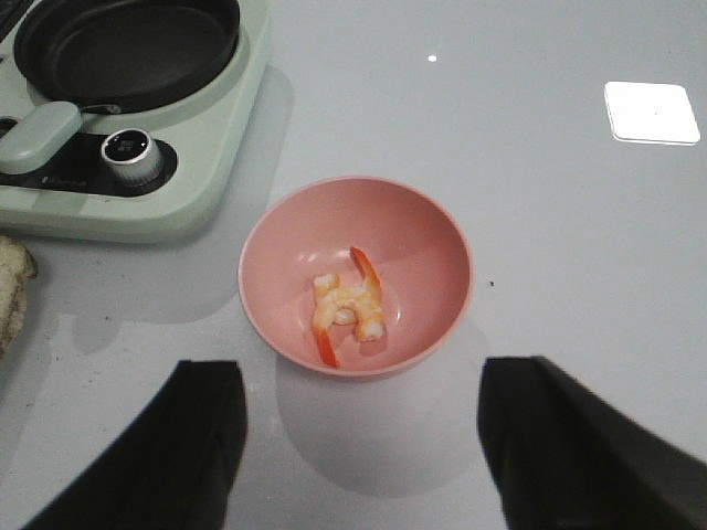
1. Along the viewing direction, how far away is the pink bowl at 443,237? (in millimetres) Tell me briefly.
Estimated at 338 mm.
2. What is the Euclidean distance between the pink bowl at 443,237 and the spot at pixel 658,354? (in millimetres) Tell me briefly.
Roughly 154 mm.
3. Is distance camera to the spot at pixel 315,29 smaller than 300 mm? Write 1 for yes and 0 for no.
0
